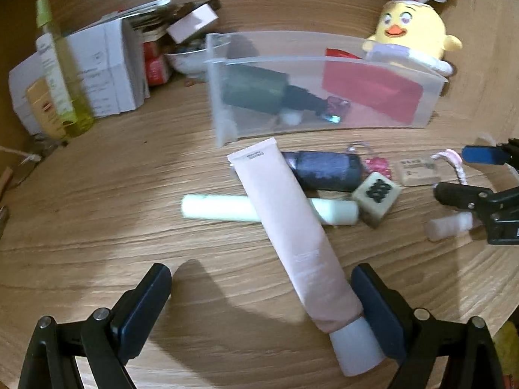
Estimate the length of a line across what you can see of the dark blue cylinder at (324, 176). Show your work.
Physical span ≈ 2.5 cm
Endpoints: (324, 190), (326, 152)
Span in pixels = √((326 − 324)² + (190 − 152)²) = 38 px
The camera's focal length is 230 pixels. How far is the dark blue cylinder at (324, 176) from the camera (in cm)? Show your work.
Distance from the camera = focal length × physical span ÷ span in pixels = 230 × 2.5 ÷ 38 = 15.1 cm
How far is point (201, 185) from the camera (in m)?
0.167
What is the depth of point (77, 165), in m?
0.193
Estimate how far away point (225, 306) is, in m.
0.110
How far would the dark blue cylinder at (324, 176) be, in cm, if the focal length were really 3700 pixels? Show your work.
Distance from the camera = focal length × physical span ÷ span in pixels = 3700 × 2.5 ÷ 38 = 243.4 cm
